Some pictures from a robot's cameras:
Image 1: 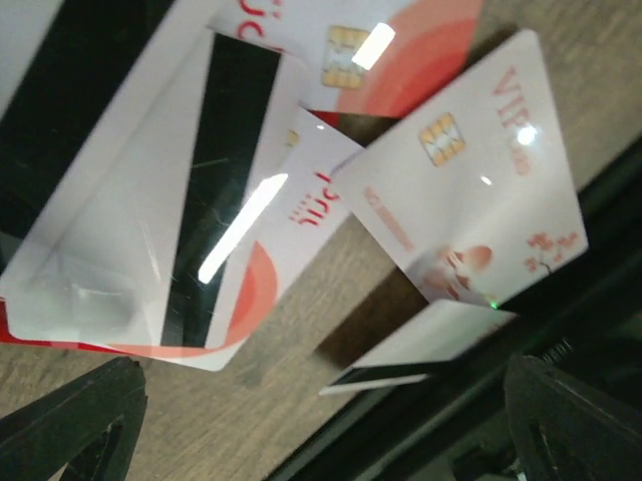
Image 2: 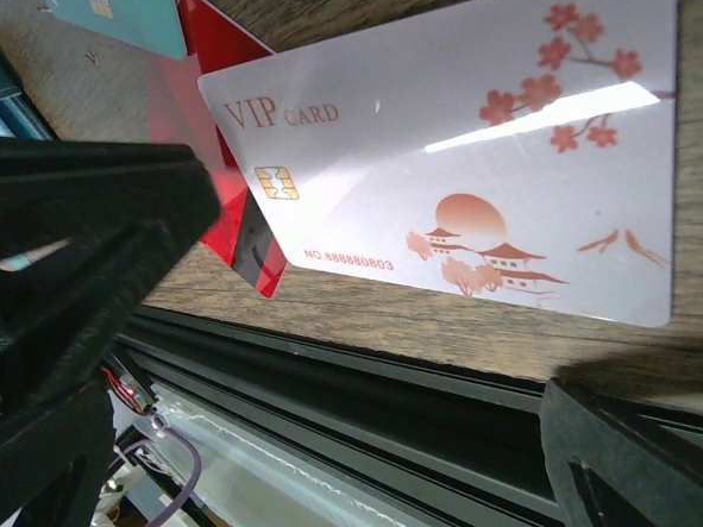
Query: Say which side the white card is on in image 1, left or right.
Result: Right.
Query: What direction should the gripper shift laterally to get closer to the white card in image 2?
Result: Right.
